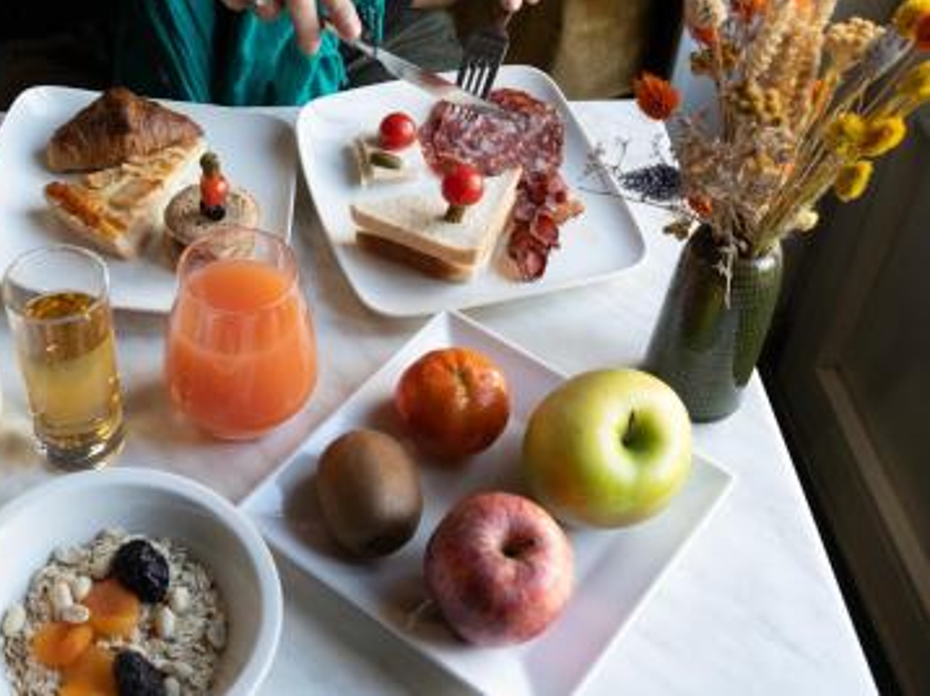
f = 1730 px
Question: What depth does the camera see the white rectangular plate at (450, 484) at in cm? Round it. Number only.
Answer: 90

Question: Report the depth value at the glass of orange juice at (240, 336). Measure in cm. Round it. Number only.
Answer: 88

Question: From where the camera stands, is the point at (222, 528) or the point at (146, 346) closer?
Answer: point at (222, 528)

